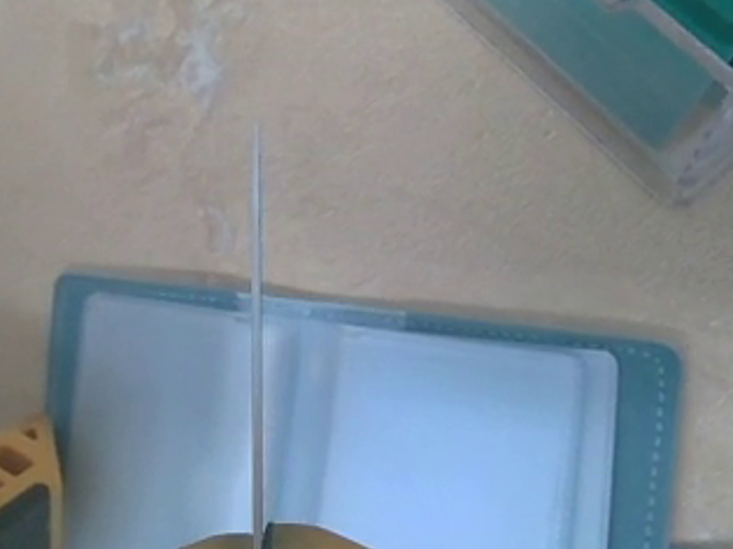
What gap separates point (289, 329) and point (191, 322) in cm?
2.8

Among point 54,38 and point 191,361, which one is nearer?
point 191,361

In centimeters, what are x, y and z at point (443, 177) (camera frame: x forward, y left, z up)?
(21.5, -1.7, 2.2)

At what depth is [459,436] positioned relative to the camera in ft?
0.686

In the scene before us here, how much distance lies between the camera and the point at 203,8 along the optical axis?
0.240 m

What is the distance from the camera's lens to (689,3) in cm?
16.9

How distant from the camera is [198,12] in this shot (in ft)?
0.788

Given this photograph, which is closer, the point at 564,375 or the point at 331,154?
the point at 564,375

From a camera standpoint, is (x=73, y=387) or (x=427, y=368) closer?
(x=427, y=368)

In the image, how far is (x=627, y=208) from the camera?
0.201m

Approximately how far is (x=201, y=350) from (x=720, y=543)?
12.5 cm

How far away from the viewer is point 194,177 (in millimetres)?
238

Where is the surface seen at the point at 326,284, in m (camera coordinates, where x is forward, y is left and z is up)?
(0.224, 0.010, -0.002)

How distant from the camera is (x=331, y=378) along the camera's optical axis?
220 mm

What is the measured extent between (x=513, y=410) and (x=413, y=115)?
0.072 metres

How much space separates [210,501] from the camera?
0.230 m

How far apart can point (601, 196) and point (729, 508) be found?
0.068 meters

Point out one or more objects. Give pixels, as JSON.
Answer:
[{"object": "clear plastic box", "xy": [685, 124]}]
